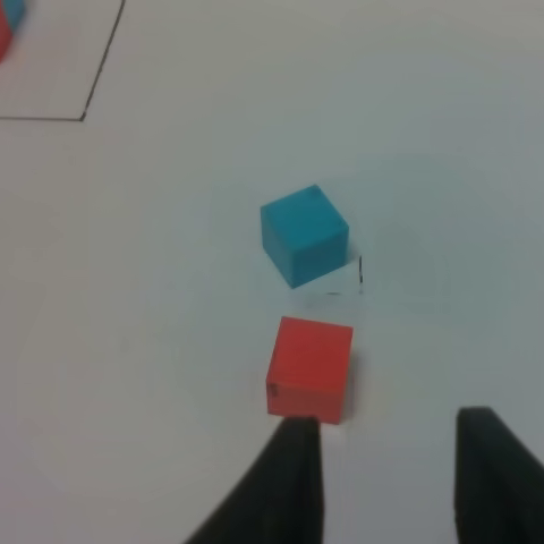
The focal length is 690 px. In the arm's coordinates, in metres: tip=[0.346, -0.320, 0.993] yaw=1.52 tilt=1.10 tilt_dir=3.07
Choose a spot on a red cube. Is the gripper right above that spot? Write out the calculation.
Red cube: at (309, 367)
Going straight down, the gripper lands: below the image
Gap right in the image ≈ -0.012 m
Gap up in the image ≈ 0.142 m
Image right, in the arm's axes = (cos(yaw), sin(yaw)) = (cos(1.52), sin(1.52)) = (0.051, 0.999)
Image up, in the arm's axes = (-sin(yaw), cos(yaw)) = (-0.999, 0.051)
Move = gap right · image right + gap up · image up = -0.012 · (0.051, 0.999) + 0.142 · (-0.999, 0.051) = (-0.142, -0.005) m
New position = tip + move = (0.346, -0.320) + (-0.142, -0.005) = (0.204, -0.325) m
Distance to move = √((-0.142)² + (-0.005)²) = 0.142 m
Lined up (within 0.02 m)? 0.142 ≥ 0.02, so no
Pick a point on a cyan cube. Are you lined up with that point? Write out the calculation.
Cyan cube: at (303, 235)
Going straight down, the gripper lands: below the image
Gap right in the image ≈ -0.019 m
Gap up in the image ≈ 0.230 m
Image right, in the arm's axes = (cos(yaw), sin(yaw)) = (cos(1.52), sin(1.52)) = (0.051, 0.999)
Image up, in the arm's axes = (-sin(yaw), cos(yaw)) = (-0.999, 0.051)
Move = gap right · image right + gap up · image up = -0.019 · (0.051, 0.999) + 0.230 · (-0.999, 0.051) = (-0.231, -0.007) m
New position = tip + move = (0.346, -0.320) + (-0.231, -0.007) = (0.115, -0.327) m
Distance to move = √((-0.231)² + (-0.007)²) = 0.231 m
Lined up (within 0.02 m)? 0.231 ≥ 0.02, so no
